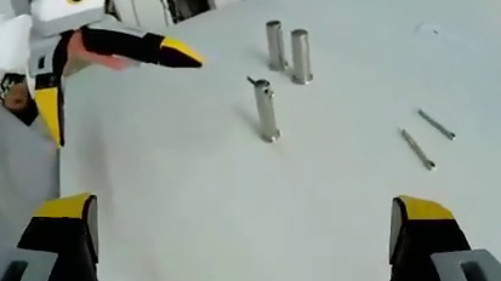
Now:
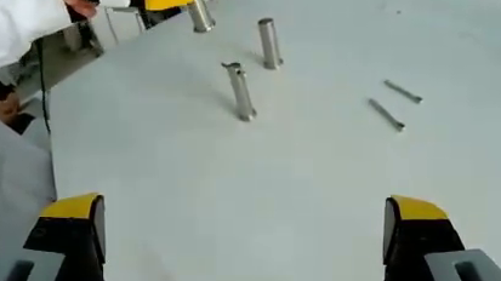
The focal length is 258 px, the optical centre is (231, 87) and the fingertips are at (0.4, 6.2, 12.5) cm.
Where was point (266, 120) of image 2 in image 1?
[290, 142]
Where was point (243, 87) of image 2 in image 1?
[269, 107]
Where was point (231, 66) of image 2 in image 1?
[258, 82]
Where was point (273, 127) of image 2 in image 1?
[298, 151]
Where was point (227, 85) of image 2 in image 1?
[252, 102]
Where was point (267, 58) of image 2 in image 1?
[297, 73]
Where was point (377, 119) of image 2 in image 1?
[408, 154]
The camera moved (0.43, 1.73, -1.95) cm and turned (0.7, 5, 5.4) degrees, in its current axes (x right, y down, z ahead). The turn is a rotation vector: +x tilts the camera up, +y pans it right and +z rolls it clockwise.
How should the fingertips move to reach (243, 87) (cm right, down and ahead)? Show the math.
In image 1: (269, 107)
Lens distortion: small
With the camera's turn undone = (269, 107) rotated by (-0.7, -5, -5.4) degrees = (248, 107)
Disparity in y = 107 - 87 = 20 px
Pixels from centre = 107 - 87 = 20 px
Depth = (focal length * move down - pixels from centre * move ahead) / disparity = (258 * 1.73 - 20 * (-1.95)) / 20 = (446.34 - (-39)) / 20 = 485.34 / 20 = 24.3 cm
Right of the camera = (x - centre x) * depth / focal length = (243 - 231) * 24.3 / 258 = 1.1 cm
Down from the camera = (y - centre y) * depth / focal length = (87 - 87) * 24.3 / 258 = 0.0 cm
Offset = (right, down, depth) - fingertips = (1.1, 0.0, 24.3) - (0.4, 6.2, 12.5) = (0.7, -6.2, 11.8) cm
Between the fingers? no
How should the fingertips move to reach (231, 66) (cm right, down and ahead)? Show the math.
In image 1: (258, 82)
Lens distortion: small
With the camera's turn undone = (258, 82) rotated by (-0.7, -5, -5.4) degrees = (235, 84)
Disparity in y = 84 - 66 = 18 px
Pixels from centre = 84 - 87 = -3 px
Depth = (focal length * move down - pixels from centre * move ahead) / disparity = (258 * 1.73 - (-3) * (-1.95)) / 18 = (446.34 - 5.85) / 18 = 440.49 / 18 = 24.5 cm
Right of the camera = (x - centre x) * depth / focal length = (231 - 231) * 24.5 / 258 = 0.0 cm
Down from the camera = (y - centre y) * depth / focal length = (66 - 87) * 24.5 / 258 = -2.0 cm
Offset = (right, down, depth) - fingertips = (0.0, -2.0, 24.5) - (0.4, 6.2, 12.5) = (-0.4, -8.2, 12.0) cm
Between the fingers? no
